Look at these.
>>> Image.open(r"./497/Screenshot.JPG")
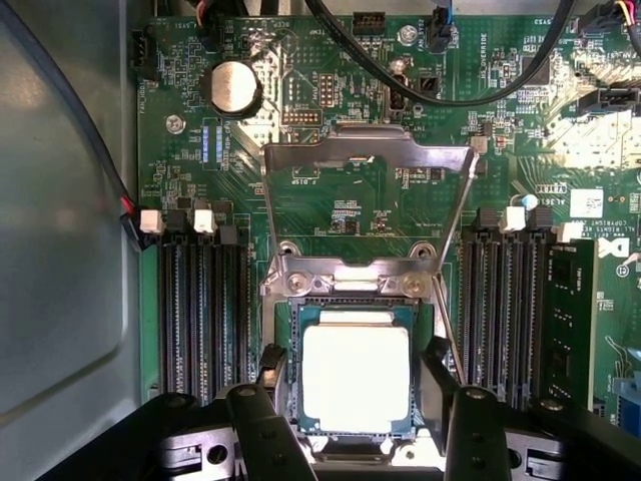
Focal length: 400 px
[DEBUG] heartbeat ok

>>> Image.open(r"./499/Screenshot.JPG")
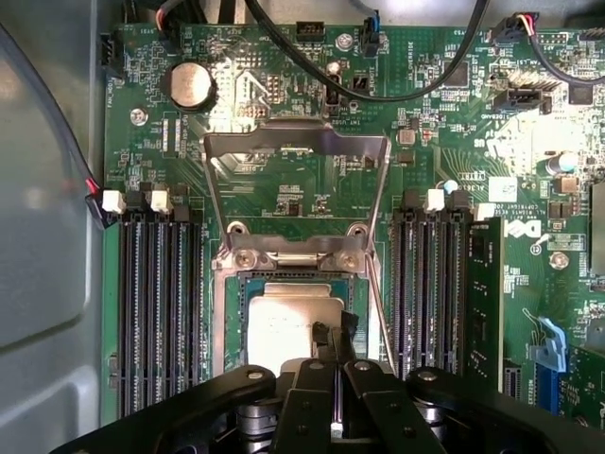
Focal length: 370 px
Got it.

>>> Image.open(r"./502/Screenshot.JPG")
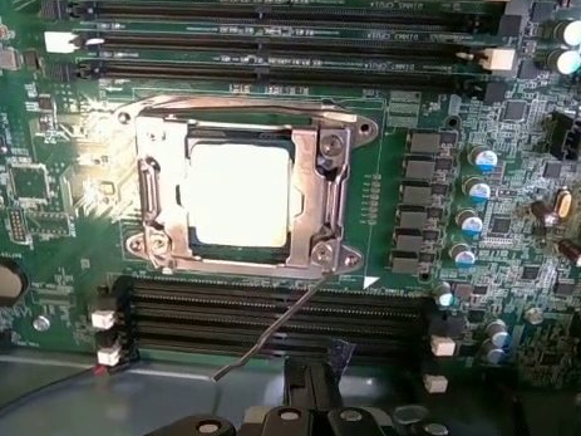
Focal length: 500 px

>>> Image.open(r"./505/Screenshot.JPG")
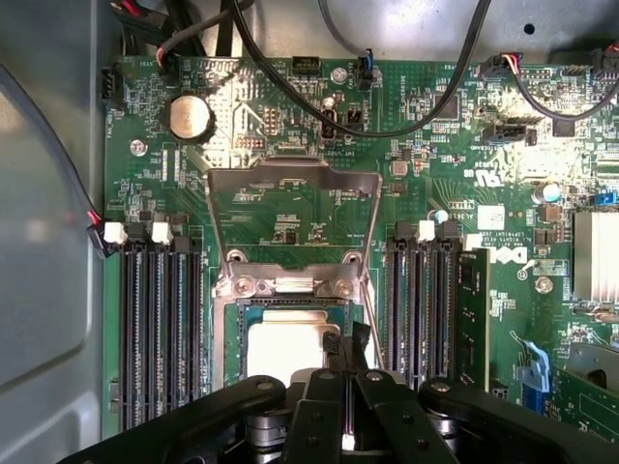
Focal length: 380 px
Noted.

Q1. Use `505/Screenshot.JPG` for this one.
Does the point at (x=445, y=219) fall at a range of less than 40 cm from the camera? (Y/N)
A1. Y

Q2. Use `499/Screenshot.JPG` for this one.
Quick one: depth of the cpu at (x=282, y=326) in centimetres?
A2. 16.2

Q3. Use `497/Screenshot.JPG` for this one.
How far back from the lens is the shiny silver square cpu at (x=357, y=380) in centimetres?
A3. 15.6

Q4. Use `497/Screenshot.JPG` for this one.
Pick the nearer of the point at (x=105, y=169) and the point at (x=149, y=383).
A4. point at (x=105, y=169)

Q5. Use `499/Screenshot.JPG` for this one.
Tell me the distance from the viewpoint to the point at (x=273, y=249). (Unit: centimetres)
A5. 16.3

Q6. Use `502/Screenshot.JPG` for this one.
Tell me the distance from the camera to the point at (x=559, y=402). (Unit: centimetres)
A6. 22.9

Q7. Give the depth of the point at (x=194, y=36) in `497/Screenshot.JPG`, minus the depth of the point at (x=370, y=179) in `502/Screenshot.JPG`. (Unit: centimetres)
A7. -3.8

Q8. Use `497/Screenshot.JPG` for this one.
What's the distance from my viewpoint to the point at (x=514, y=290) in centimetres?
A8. 15.8

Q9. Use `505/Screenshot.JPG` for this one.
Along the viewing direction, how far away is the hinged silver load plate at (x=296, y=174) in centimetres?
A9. 12.9

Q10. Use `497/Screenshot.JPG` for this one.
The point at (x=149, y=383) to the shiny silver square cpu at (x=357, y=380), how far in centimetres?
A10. 8.8

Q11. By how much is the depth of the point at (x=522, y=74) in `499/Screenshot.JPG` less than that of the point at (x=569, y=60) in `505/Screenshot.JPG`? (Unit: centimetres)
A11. 2.7

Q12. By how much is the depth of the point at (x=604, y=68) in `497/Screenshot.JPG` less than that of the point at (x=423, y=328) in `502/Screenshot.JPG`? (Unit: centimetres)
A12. 5.4

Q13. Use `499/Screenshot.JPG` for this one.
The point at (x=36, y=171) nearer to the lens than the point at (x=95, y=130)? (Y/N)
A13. Y

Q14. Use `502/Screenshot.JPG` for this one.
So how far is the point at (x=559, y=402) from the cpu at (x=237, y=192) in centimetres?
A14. 17.7

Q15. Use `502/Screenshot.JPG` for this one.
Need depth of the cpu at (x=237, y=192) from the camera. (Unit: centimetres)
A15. 19.5

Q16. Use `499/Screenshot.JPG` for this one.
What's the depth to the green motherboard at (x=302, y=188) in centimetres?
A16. 17.1

